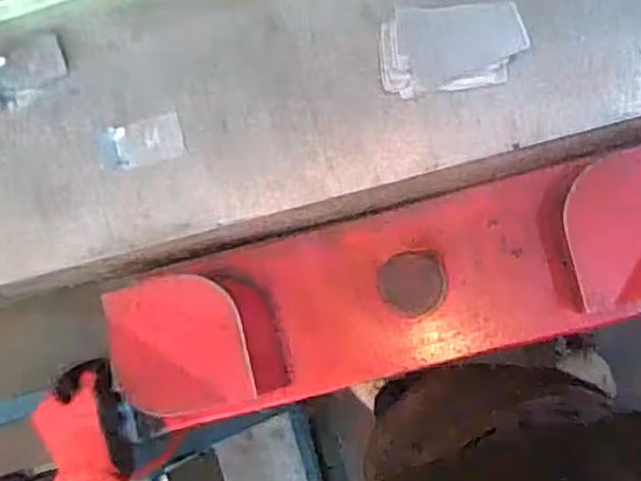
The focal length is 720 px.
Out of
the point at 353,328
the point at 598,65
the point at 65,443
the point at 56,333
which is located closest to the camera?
the point at 598,65

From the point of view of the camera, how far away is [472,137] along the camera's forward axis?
0.56m

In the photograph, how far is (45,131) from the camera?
66.6 cm

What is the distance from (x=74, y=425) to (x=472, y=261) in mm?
369

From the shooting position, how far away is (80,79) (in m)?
0.67

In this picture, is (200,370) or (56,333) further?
(56,333)

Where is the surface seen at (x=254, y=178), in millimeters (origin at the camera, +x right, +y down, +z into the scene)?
(-52, -51, 621)

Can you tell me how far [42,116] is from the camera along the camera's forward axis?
0.67 metres

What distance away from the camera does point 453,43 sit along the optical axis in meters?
0.55

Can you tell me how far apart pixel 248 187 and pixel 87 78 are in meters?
0.17

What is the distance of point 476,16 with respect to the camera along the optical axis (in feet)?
1.76

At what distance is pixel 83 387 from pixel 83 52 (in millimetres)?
287

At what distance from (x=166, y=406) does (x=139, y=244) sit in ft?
0.47

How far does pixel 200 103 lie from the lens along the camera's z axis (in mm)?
630

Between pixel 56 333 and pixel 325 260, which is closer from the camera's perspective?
pixel 325 260

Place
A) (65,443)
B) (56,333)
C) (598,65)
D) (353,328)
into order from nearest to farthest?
(598,65) → (65,443) → (353,328) → (56,333)

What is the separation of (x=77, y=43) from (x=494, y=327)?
1.445ft

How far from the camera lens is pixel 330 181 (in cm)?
59.8

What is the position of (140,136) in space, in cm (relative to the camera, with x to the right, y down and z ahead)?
(-14.8, -8.6, 64.5)

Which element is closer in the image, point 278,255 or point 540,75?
point 540,75

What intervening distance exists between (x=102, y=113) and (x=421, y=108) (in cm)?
27.6

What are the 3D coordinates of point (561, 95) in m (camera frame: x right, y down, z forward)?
(0.188, -0.113, 0.550)

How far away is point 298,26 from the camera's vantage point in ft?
1.98
